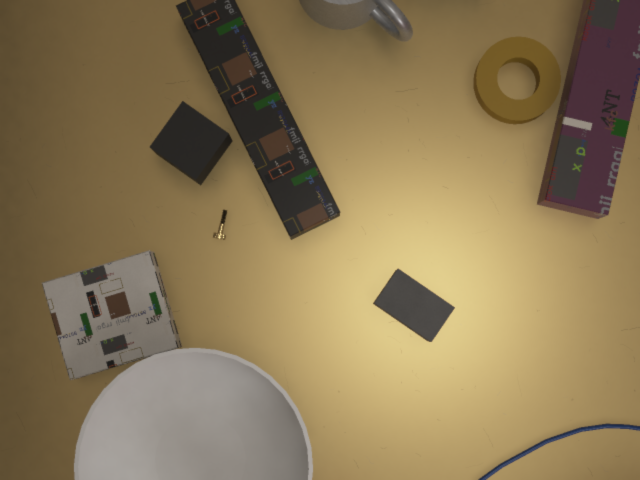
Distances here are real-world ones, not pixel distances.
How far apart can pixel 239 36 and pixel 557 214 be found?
27.4cm

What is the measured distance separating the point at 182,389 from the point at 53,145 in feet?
0.689

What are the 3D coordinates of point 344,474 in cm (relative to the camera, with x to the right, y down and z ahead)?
(1.8, 17.6, 99.9)

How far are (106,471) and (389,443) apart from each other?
210mm

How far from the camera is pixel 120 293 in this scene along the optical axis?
0.977 meters

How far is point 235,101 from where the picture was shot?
0.976m

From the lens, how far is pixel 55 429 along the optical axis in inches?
39.39

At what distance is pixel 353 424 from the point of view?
1.001 metres

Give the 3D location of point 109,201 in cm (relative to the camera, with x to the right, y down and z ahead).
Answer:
(-16.0, -2.9, 101.1)

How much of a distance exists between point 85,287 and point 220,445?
0.155m

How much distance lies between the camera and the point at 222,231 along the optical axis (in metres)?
1.004

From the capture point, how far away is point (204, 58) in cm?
97.8

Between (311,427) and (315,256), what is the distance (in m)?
0.128

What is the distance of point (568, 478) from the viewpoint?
0.999m

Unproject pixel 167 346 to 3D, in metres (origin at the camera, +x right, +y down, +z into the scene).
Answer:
(-0.111, 0.078, 0.975)

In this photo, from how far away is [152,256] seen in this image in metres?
0.987

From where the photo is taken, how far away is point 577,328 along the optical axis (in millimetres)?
1006

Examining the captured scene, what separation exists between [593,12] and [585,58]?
0.035 metres
